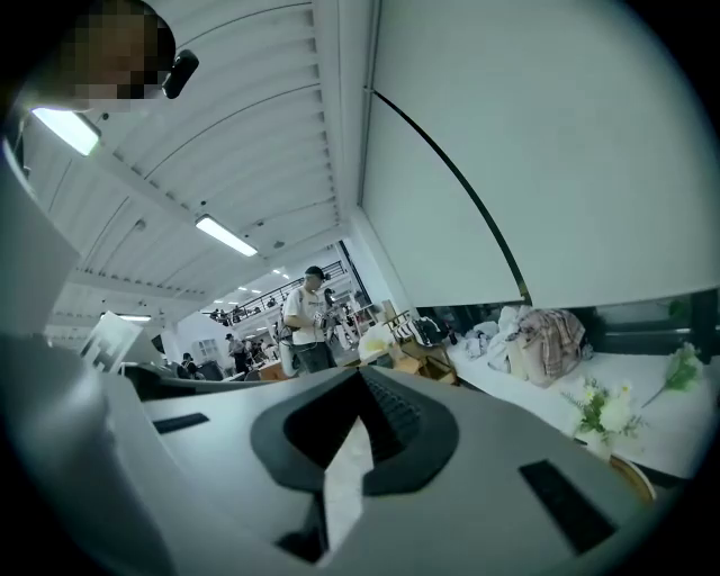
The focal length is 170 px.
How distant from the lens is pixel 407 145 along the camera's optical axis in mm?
1023

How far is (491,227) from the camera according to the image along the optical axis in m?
0.759

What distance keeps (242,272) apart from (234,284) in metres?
0.349

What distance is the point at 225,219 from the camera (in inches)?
77.23

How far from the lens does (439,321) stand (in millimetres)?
1448

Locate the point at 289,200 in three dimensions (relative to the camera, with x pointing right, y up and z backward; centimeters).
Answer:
(-105.8, 125.6, -234.2)

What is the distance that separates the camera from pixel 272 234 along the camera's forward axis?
290.3cm

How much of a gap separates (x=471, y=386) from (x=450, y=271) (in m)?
1.032

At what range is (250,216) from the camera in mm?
2198

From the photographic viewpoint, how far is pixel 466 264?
1070 mm

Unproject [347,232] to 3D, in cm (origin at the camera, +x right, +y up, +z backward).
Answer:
(-26.8, 113.2, -369.1)

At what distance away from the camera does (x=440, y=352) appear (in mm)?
1562

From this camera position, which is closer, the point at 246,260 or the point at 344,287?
the point at 246,260

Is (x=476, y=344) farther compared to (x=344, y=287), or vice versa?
(x=344, y=287)

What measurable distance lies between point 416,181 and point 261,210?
2199 mm

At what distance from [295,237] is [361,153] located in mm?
2279

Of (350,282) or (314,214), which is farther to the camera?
(350,282)

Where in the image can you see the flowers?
[608, 412]
